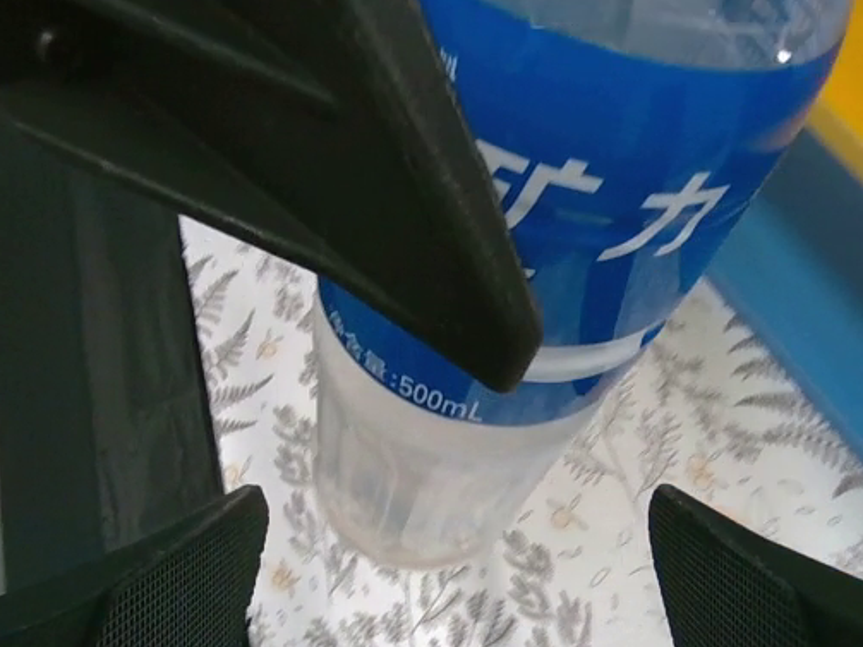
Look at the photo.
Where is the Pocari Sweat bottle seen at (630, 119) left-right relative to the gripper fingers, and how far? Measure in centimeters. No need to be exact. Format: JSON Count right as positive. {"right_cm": 2}
